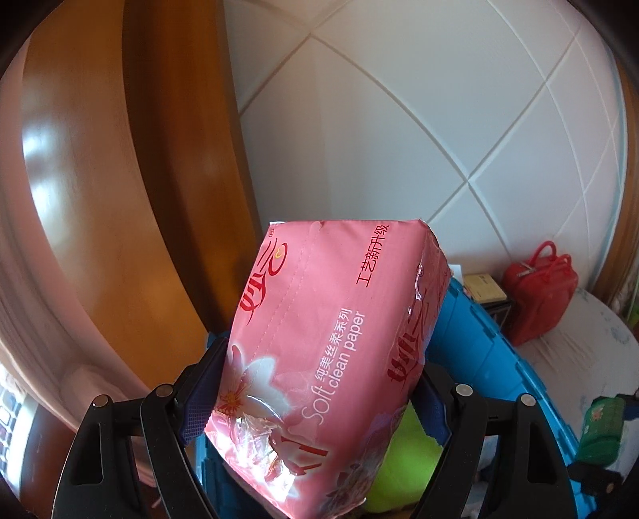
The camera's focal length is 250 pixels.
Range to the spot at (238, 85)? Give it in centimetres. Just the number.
30.7
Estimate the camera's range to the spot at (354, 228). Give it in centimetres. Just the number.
8.8
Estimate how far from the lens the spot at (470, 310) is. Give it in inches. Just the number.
12.5
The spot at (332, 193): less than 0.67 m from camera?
Yes
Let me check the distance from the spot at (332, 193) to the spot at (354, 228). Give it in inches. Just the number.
14.4
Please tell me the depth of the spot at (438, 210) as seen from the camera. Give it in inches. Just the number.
18.0
